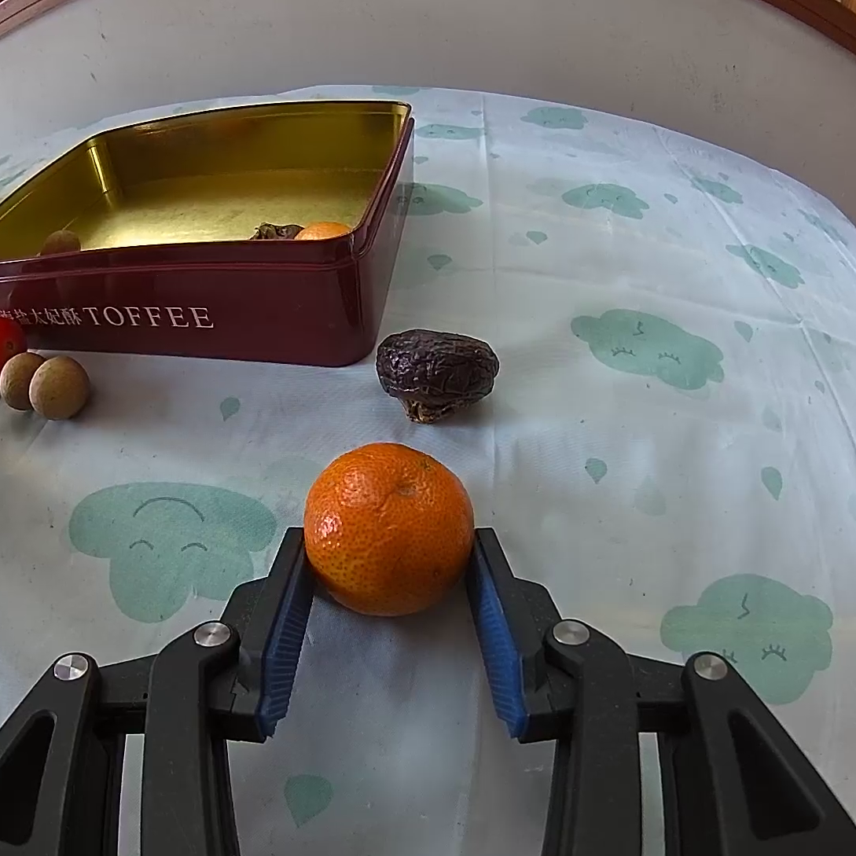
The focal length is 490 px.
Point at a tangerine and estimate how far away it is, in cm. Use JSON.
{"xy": [390, 527], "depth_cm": 10.0}
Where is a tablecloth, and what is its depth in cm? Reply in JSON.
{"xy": [707, 436], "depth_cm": 15.0}
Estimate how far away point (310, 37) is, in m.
0.48
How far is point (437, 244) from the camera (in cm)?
22.5
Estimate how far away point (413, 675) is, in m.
0.11
